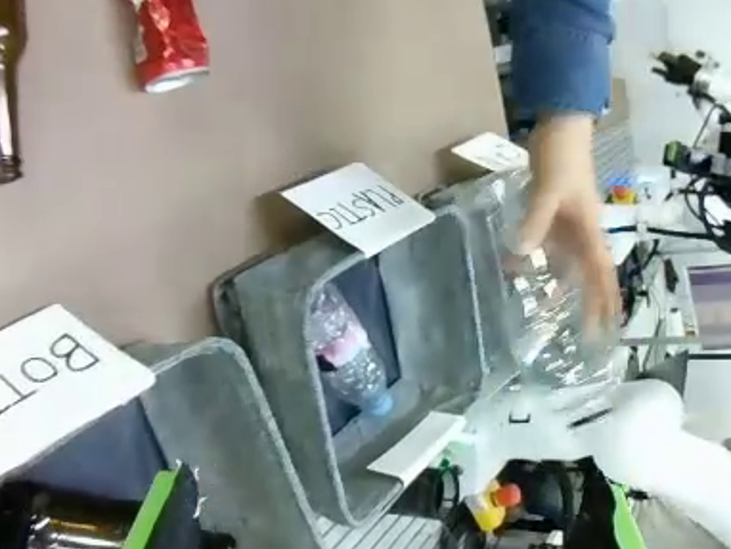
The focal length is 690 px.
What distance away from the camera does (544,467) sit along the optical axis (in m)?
1.198

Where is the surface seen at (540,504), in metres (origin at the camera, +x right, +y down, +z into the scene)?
(0.330, 0.423, 1.219)

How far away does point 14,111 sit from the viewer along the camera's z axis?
0.381 m

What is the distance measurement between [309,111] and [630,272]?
6.607 ft

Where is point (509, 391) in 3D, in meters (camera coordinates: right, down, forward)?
(0.229, 0.182, 1.069)

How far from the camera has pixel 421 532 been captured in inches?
42.75

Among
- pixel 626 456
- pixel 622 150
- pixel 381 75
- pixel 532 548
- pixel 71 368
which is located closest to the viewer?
pixel 71 368

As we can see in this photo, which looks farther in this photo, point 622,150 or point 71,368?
point 622,150

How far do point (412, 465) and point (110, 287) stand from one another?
0.326 meters

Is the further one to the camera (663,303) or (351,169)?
(663,303)

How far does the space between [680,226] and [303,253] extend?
1673 mm

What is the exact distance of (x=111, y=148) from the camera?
18.97 inches

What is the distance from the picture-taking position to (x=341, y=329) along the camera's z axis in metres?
0.615

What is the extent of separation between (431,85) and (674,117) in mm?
2734

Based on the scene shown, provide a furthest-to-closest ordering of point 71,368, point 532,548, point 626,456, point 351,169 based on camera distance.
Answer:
point 532,548 > point 626,456 > point 351,169 > point 71,368

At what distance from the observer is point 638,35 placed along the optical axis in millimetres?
3195

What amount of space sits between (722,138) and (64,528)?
836 millimetres

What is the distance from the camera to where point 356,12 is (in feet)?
2.509

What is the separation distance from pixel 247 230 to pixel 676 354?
93.38 inches

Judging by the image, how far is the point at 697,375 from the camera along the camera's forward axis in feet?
10.512

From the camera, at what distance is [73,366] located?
0.382 m

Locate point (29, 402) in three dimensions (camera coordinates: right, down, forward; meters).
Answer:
(-0.187, 0.069, 0.350)

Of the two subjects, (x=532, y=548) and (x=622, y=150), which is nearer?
(x=532, y=548)
